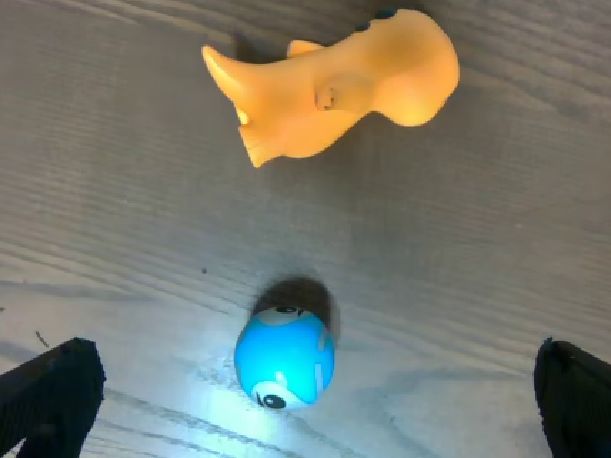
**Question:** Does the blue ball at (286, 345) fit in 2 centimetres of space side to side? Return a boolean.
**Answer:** False

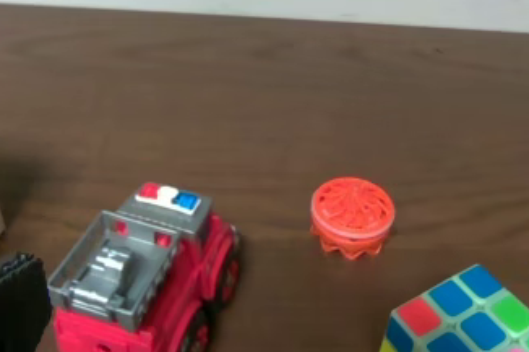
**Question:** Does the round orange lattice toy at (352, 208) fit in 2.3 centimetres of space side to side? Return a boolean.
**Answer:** False

